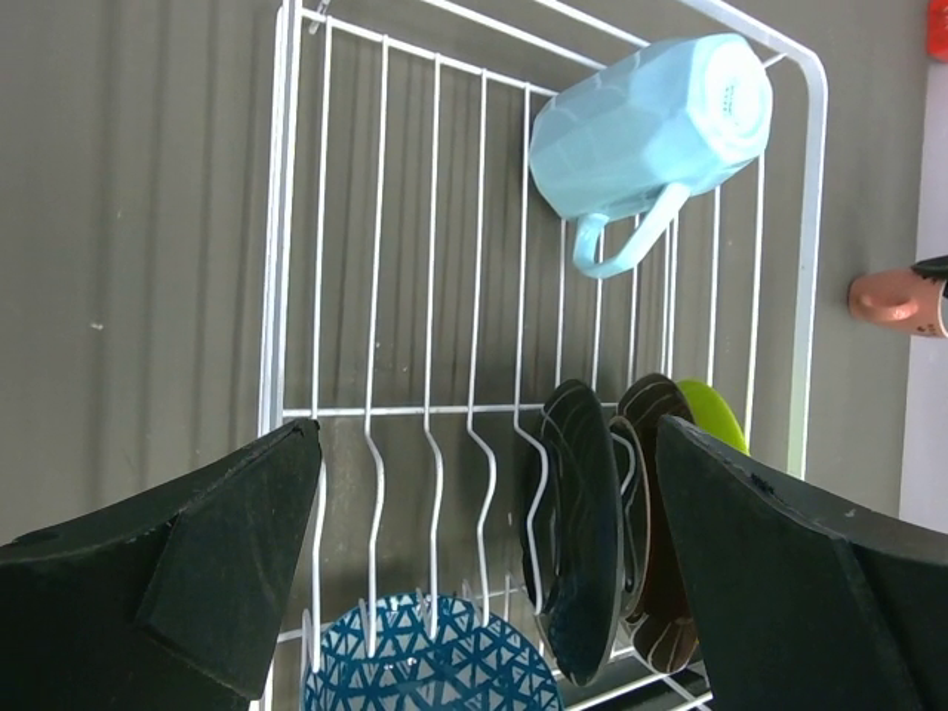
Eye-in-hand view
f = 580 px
[INFO] the black plate at pixel <581, 514> horizontal side vs hand: Right.
[INFO] the lime-green plate at pixel <713, 414> depth along approach from the gripper tips: 9.7 cm.
[INFO] the black plate at pixel <581, 514> depth from viewpoint: 25.4 cm.
[INFO] sideways alignment to the lime-green plate at pixel <713, 414>: 12.3 cm right.
